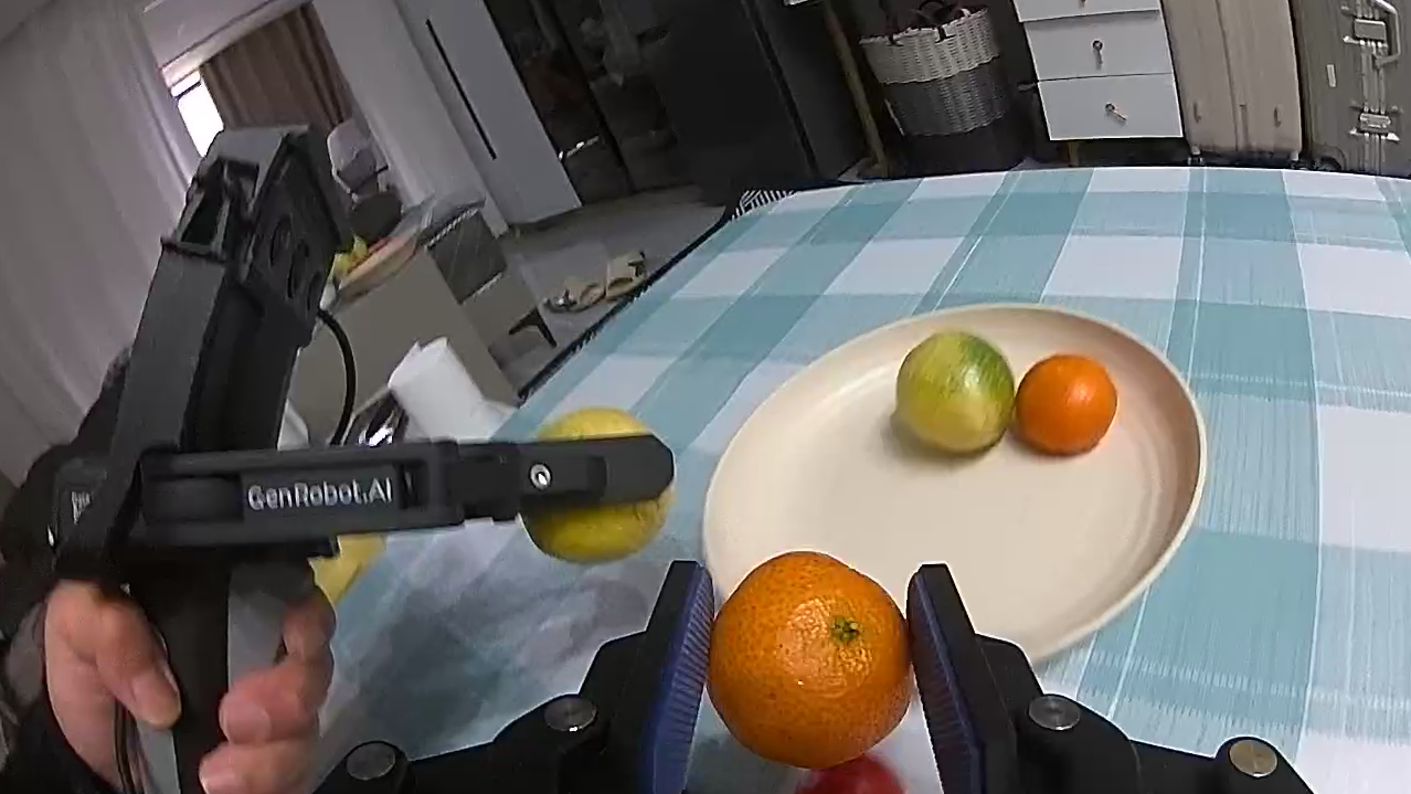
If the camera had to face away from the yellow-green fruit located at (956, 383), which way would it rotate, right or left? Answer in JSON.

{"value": "left"}

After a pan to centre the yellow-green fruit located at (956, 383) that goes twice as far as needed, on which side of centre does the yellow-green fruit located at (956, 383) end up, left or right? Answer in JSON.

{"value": "left"}

